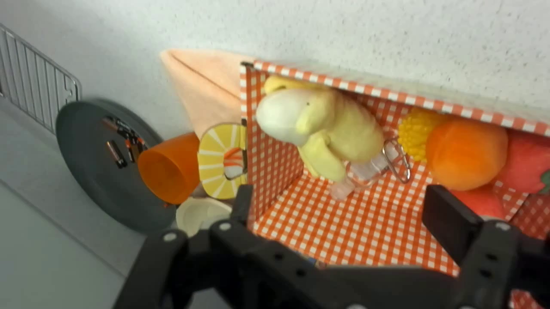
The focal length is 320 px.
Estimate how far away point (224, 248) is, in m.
0.11
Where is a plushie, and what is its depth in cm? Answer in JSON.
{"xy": [355, 128], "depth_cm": 24.9}
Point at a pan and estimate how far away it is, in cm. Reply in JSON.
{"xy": [108, 171], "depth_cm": 53.0}
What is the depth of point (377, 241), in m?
0.30
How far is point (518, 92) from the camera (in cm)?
25.6
